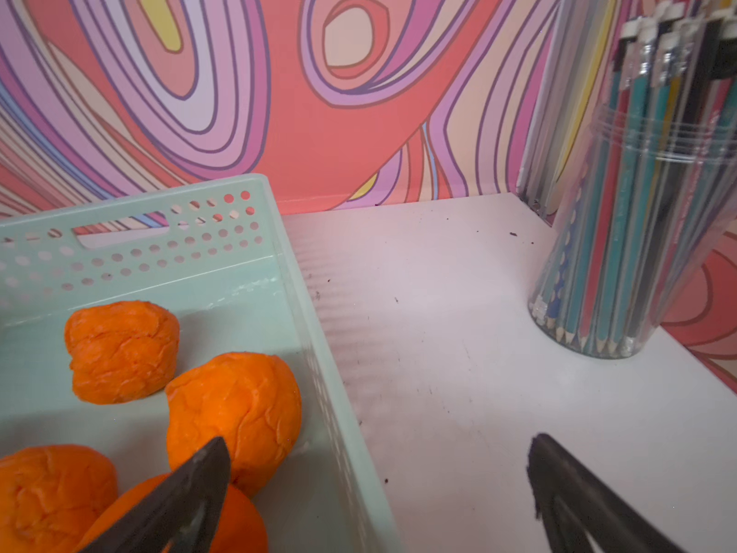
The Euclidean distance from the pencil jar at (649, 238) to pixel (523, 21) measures 32 centimeters.
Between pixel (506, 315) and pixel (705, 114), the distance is 16 centimeters.
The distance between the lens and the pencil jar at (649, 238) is 17 centimeters.
